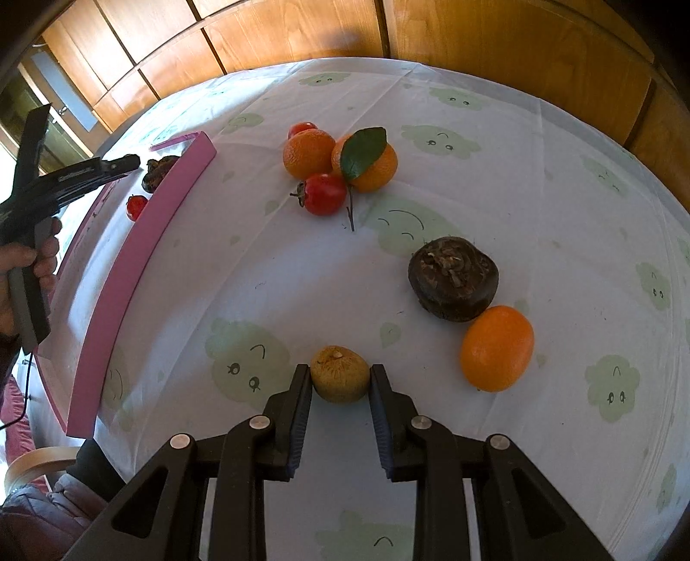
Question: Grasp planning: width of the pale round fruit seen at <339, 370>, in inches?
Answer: 1.0 in.

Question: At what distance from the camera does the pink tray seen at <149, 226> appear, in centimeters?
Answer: 16.9 cm.

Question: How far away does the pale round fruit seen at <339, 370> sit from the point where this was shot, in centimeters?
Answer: 10.7 cm.

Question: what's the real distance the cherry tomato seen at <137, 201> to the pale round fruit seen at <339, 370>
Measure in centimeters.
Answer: 24.1 cm.

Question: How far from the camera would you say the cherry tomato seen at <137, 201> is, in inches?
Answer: 7.3 in.

